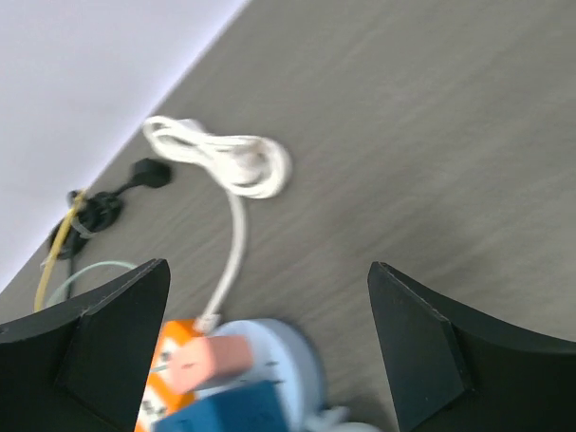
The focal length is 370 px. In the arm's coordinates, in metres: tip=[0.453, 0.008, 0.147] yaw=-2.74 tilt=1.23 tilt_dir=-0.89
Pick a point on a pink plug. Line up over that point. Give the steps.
Pink plug: at (208, 361)
Where the gripper would land: (386, 294)
Gap right in the image: about -0.091 m
Gap up in the image: about -0.042 m
Image right, in the arm's axes = (cos(yaw), sin(yaw)) = (cos(-2.74), sin(-2.74)) = (-0.920, -0.391)
Image up, in the arm's axes = (-sin(yaw), cos(yaw)) = (0.391, -0.920)
Move = gap right * image right + gap up * image up = -0.091 * (-0.920, -0.391) + (-0.042) * (0.391, -0.920) = (0.067, 0.074) m
New position = tip + move = (0.453, 0.008) + (0.067, 0.074) = (0.520, 0.082) m
Distance to move = sqrt(0.067^2 + 0.074^2) = 0.100 m
Lined up before the move (within 0.02 m)? 0.100 >= 0.02, so no
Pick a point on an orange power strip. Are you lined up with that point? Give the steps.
Orange power strip: at (159, 403)
Where the gripper would land: (386, 294)
Gap right in the image: about -0.192 m
Gap up in the image: about -0.084 m
Image right, in the arm's axes = (cos(yaw), sin(yaw)) = (cos(-2.74), sin(-2.74)) = (-0.920, -0.391)
Image up, in the arm's axes = (-sin(yaw), cos(yaw)) = (0.391, -0.920)
Move = gap right * image right + gap up * image up = -0.192 * (-0.920, -0.391) + (-0.084) * (0.391, -0.920) = (0.144, 0.152) m
New position = tip + move = (0.453, 0.008) + (0.144, 0.152) = (0.597, 0.160) m
Distance to move = sqrt(0.144^2 + 0.152^2) = 0.209 m
Lined up (within 0.02 m)? 0.209 >= 0.02, so no
